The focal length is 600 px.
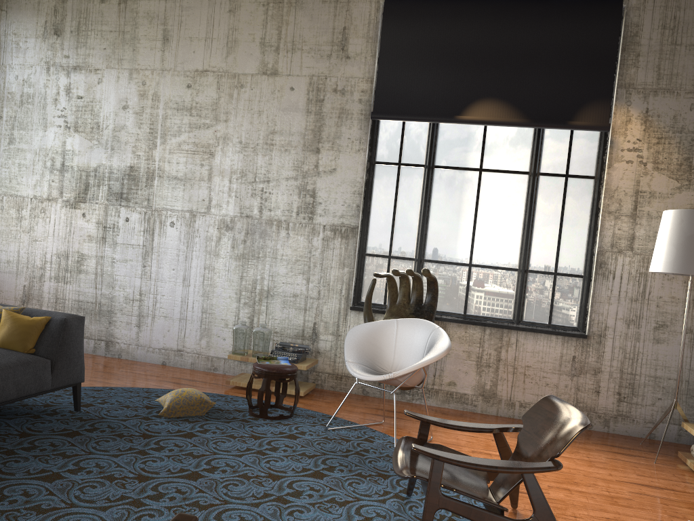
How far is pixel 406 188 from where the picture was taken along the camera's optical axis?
21.9 ft

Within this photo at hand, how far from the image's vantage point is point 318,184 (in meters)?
6.79

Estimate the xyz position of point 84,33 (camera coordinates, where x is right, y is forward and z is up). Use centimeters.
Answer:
(-323, 739, 303)

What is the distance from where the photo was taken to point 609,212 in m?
6.15

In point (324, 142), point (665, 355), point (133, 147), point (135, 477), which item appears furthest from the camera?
point (133, 147)

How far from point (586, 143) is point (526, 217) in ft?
3.19

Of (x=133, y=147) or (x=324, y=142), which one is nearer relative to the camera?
(x=324, y=142)

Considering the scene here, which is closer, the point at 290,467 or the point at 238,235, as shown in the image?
the point at 290,467

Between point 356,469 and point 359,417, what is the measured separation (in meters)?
1.44

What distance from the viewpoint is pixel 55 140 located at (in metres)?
7.51

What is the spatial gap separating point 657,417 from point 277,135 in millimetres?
5047

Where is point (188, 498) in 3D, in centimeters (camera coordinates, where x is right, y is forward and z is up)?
(-94, 358, -130)

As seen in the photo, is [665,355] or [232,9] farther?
[232,9]

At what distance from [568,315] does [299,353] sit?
2.88 m

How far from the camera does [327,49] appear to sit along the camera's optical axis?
6744mm

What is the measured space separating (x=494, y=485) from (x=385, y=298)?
3.36 metres

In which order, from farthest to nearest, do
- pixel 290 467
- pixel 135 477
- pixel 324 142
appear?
1. pixel 324 142
2. pixel 290 467
3. pixel 135 477

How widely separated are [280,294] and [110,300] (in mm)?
2186

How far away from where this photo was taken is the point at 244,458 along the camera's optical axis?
4.33 metres

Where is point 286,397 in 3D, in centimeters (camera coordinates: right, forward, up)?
(-63, 626, -123)

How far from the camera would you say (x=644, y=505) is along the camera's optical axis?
4.24 m

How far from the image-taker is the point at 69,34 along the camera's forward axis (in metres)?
7.44

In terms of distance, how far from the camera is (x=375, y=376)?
4.85 metres
